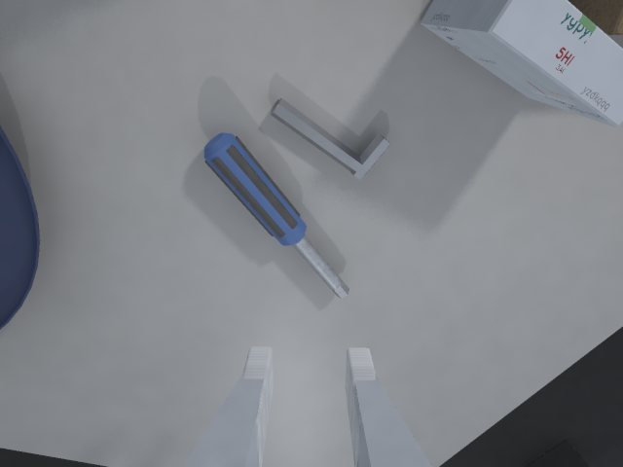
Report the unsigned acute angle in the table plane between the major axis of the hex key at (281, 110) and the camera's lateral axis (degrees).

38

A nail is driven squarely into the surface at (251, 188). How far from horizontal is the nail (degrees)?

83

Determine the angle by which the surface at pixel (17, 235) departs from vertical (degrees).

69

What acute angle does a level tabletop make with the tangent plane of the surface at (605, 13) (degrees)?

90

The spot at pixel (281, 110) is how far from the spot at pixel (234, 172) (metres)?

0.04

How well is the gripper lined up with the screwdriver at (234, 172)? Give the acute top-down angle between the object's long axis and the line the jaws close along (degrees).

56

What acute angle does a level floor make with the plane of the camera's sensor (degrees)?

33

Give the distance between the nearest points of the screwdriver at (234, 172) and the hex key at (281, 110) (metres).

0.02

